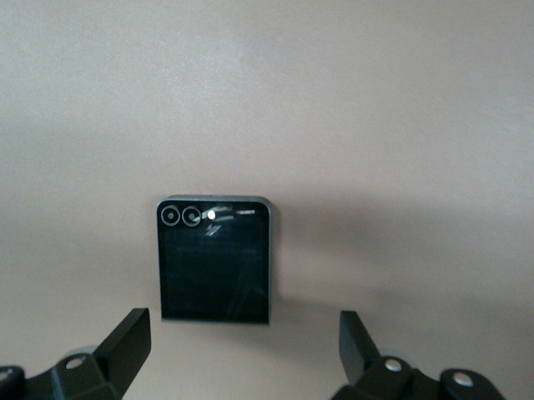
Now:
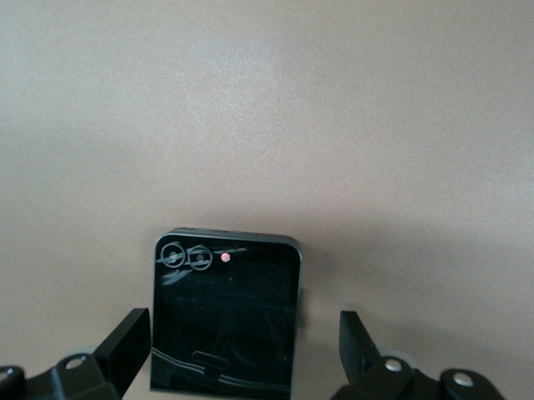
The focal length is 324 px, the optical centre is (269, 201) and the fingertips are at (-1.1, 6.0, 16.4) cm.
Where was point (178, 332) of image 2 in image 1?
[179, 274]
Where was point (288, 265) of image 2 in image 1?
[260, 220]
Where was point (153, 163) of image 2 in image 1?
[150, 144]
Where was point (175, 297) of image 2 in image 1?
[175, 249]
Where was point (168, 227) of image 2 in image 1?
[165, 194]
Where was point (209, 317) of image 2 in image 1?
[203, 261]
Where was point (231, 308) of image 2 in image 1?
[219, 254]
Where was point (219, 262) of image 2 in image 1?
[206, 219]
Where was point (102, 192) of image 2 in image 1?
[109, 170]
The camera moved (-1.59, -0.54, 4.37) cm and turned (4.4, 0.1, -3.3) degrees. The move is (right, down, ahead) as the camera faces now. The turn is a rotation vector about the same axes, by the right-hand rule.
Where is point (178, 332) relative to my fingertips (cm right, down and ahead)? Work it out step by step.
Same point in image 1: (179, 274)
Lens distortion: small
Corrected for the turn = (179, 274) rotated by (-4.4, -0.1, 3.3) degrees = (172, 295)
Disparity in y = 295 - 332 = -37 px
Pixels from centre = 295 - 201 = 94 px
Depth = (focal length * move down - pixels from centre * move ahead) / disparity = (324 * (-0.54) - 94 * 4.37) / (-37) = (-174.96 - 410.78) / (-37) = -585.74 / (-37) = 15.8 cm
Right of the camera = (x - centre x) * depth / focal length = (178 - 269) * 15.8 / 324 = -4.4 cm
Down from the camera = (y - centre y) * depth / focal length = (332 - 201) * 15.8 / 324 = 6.4 cm
From the fingertips = (right, down, depth) - fingertips = (-4.4, 6.4, 15.8) - (-1.1, 6.0, 16.4) = (-3.3, 0.4, -0.6) cm
Between the fingers? maybe
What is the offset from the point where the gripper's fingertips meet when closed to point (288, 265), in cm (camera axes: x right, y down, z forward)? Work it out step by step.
Same point in image 1: (260, 220)
Lens distortion: small
Corrected for the turn = (260, 220) rotated by (-4.4, -0.1, 3.3) degrees = (258, 245)
Disparity in x = 258 - 288 = -30 px
Pixels from centre = 258 - 269 = -11 px
Depth = (focal length * move right - pixels from centre * move ahead) / disparity = (324 * (-1.59) - (-11) * 4.37) / (-30) = (-515.16 - (-48.07)) / (-30) = -467.09 / (-30) = 15.6 cm
Right of the camera = (x - centre x) * depth / focal length = (288 - 269) * 15.6 / 324 = 0.9 cm
Down from the camera = (y - centre y) * depth / focal length = (265 - 201) * 15.6 / 324 = 3.1 cm
From the fingertips = (right, down, depth) - fingertips = (0.9, 3.1, 15.6) - (-1.1, 6.0, 16.4) = (2.0, -2.9, -0.8) cm
Between the fingers? no
